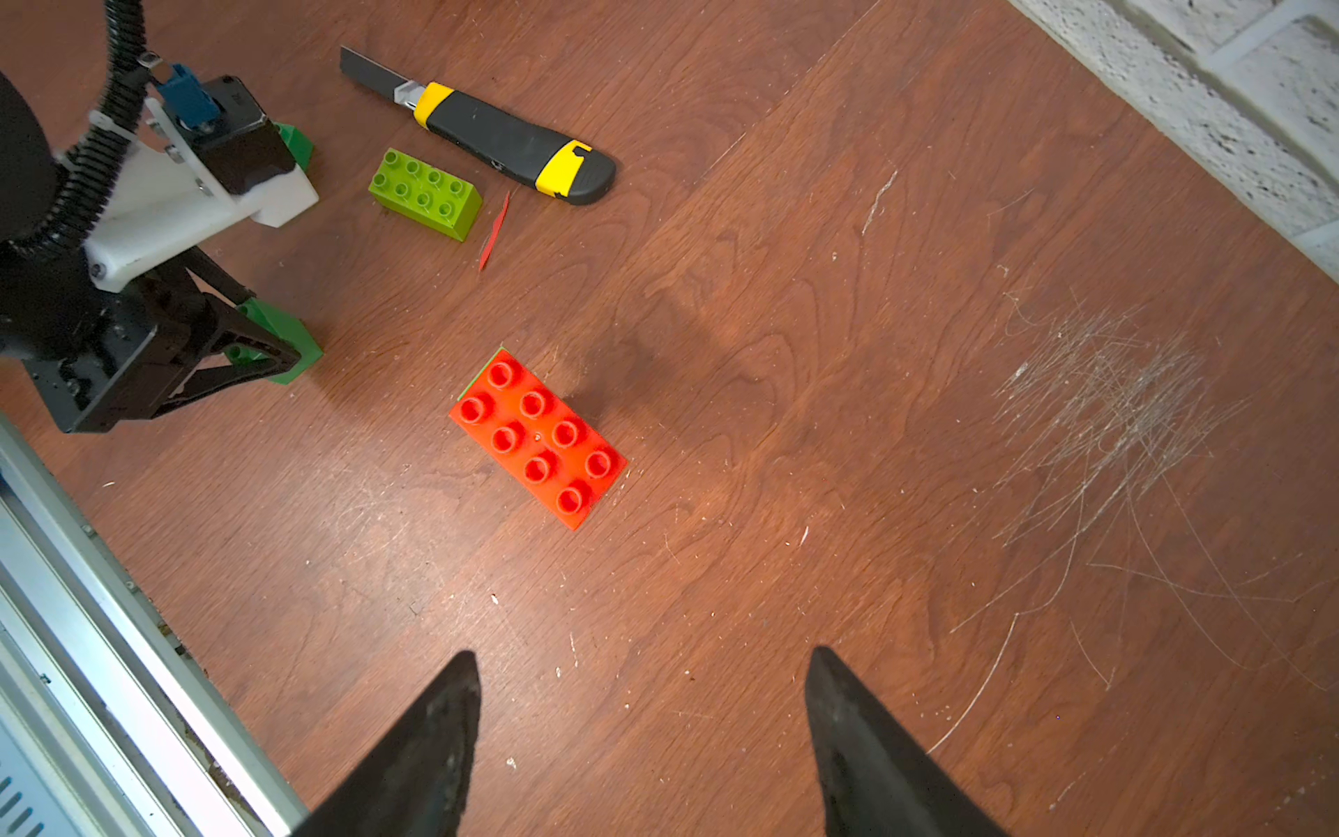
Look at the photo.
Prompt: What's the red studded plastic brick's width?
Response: Around 3.1 cm, I'd say.

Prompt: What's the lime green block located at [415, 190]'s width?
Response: Around 3.5 cm, I'd say.

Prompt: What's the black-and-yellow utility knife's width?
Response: Around 3.3 cm, I'd say.

